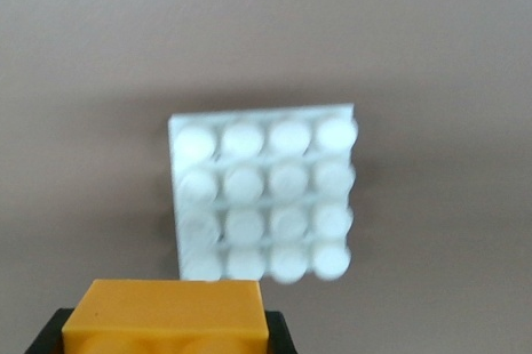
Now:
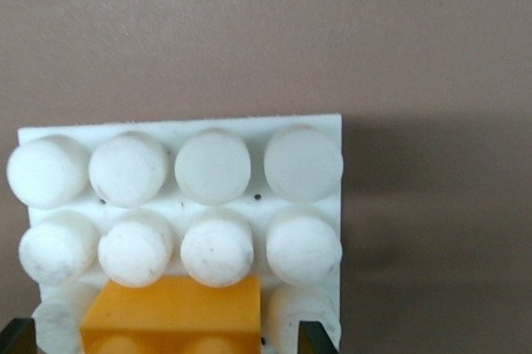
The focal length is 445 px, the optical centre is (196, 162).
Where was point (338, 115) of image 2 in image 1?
[350, 103]
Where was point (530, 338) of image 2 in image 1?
[438, 221]
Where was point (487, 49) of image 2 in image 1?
[424, 71]
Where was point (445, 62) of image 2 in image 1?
[403, 77]
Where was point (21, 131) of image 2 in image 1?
[169, 118]
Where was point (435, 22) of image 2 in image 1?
[399, 56]
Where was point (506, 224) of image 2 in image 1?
[429, 161]
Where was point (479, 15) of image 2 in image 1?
[420, 53]
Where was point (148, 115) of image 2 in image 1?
[244, 107]
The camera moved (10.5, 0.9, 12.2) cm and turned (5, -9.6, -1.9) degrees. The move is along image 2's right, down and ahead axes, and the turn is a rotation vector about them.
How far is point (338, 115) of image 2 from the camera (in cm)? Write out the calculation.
Match in image 1: (350, 103)
Lens distortion: small
Without the rotation = (350, 103) rotated by (-5, 9.6, 1.9) degrees = (439, 146)
Disparity in x = 439 − 338 = 101 px
Pixels from centre = 439 − 196 = 243 px
Depth = (focal length × move right − pixels from centre × move ahead) / disparity = (445 × 10.5 − 243 × 12.2) / 101 = (4672.5 − 2964.6) / 101 = 1707.9 / 101 = 16.9 cm
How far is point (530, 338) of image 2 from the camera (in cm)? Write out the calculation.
Match in image 1: (438, 221)
Lens distortion: small
Without the rotation = (438, 221) rotated by (-5, 9.6, 1.9) degrees = (548, 281)
Disparity in y = 281 − 338 = -57 px
Pixels from centre = 281 − 162 = 119 px
Depth = (focal length × move down − pixels from centre × move ahead) / disparity = (445 × 0.9 − 119 × 12.2) / (-57) = (400.5 − 1451.8) / (-57) = -1051.3 / (-57) = 18.4 cm
